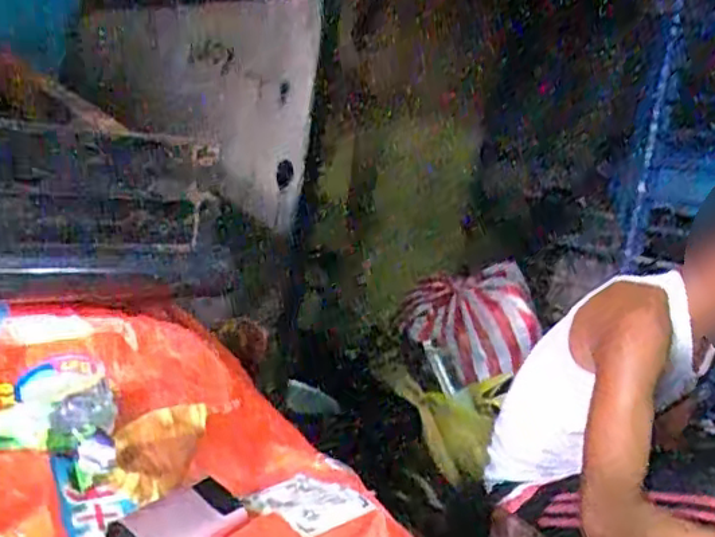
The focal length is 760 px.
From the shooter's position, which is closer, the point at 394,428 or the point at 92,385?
the point at 92,385

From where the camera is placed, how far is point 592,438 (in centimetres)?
108.3

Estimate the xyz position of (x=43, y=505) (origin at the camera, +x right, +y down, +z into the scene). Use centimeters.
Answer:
(-18.7, 14.1, 45.3)

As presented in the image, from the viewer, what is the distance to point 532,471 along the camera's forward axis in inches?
49.68

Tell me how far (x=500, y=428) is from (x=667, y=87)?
2.649 ft

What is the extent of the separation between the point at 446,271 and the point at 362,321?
0.906 ft

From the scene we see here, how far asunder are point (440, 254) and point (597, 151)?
417 mm

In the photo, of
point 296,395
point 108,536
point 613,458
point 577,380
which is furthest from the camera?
point 296,395

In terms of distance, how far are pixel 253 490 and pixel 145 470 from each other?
8.9 centimetres

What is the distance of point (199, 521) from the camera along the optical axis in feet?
1.636

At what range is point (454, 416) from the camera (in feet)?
5.300

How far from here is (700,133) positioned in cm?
164.4

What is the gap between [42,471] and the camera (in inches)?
18.70

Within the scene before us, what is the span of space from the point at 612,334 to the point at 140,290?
690mm

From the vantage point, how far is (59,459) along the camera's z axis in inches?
19.18

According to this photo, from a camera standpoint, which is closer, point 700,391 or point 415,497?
point 700,391

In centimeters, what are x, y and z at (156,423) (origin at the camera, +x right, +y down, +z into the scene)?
(-14.6, 11.3, 55.1)

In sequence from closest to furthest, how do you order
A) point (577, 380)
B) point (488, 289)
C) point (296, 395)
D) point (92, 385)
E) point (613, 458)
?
point (92, 385) → point (613, 458) → point (577, 380) → point (296, 395) → point (488, 289)

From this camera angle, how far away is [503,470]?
4.300ft

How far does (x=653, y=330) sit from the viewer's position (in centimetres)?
104.8

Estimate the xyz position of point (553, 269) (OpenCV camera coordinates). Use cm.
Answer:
(47.7, 0.2, 185.3)

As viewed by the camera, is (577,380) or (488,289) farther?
(488,289)

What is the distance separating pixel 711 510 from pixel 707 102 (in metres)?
0.942
